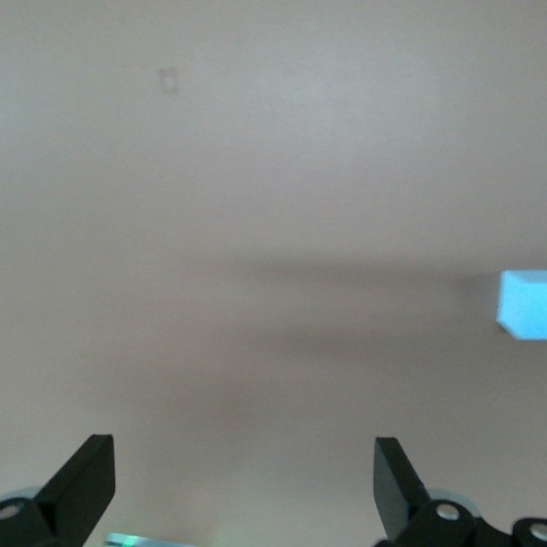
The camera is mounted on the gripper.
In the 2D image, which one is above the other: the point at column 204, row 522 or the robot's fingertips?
the robot's fingertips
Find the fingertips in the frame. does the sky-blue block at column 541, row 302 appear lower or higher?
higher
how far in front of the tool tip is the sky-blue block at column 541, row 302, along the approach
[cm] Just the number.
29.0
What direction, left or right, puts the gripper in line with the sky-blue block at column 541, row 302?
right
